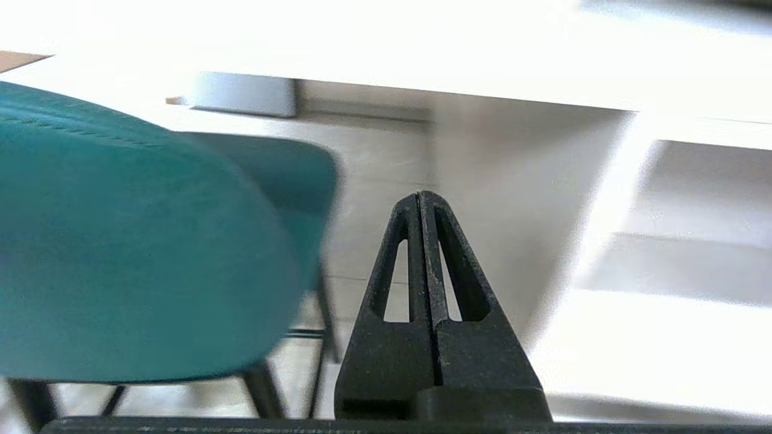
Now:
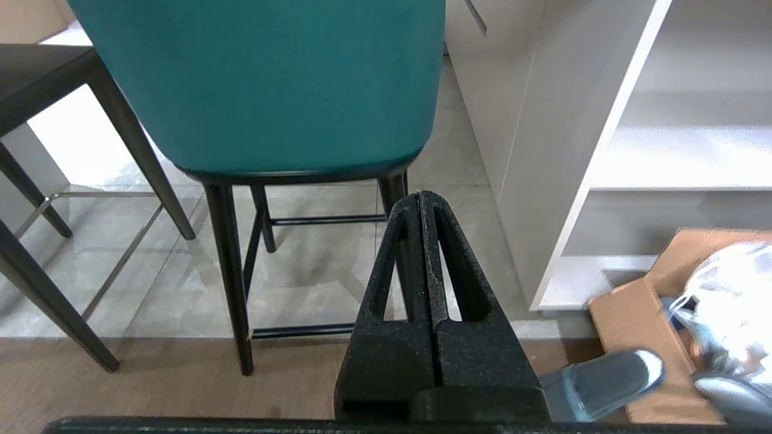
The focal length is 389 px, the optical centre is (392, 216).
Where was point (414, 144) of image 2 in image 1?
[252, 351]
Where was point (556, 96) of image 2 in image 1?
[493, 250]
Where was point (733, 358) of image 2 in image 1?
out of view
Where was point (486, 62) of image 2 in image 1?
[449, 157]
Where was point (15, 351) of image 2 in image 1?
out of view
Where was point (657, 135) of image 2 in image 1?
[616, 308]
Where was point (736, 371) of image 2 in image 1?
out of view
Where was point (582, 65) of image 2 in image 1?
[516, 234]
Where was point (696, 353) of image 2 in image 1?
out of view
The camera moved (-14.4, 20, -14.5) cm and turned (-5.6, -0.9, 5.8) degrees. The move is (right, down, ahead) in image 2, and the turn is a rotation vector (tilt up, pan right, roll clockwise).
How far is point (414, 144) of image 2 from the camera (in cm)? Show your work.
Same point in image 1: (252, 351)
Lens distortion: small
Without the rotation = (252, 351) rotated by (5.6, 0.9, -5.8) degrees = (275, 322)
Parallax in y = 322 - 144 = 178 px
Pixels from centre = 322 - 216 = 106 px
Depth = (focal length * move down - pixels from centre * move ahead) / parallax = (389 * 20 - 106 * (-14.5)) / 178 = (7780 - (-1537)) / 178 = 9317 / 178 = 52.3 cm
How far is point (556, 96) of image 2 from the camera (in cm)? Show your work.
Same point in image 1: (493, 250)
Lens distortion: small
Without the rotation = (493, 250) rotated by (5.6, 0.9, -5.8) degrees = (500, 201)
Parallax in y = 201 - 96 = 105 px
Pixels from centre = 201 - 216 = -15 px
Depth = (focal length * move down - pixels from centre * move ahead) / parallax = (389 * 20 - (-15) * (-14.5)) / 105 = (7780 - 217.5) / 105 = 7562.5 / 105 = 72.0 cm
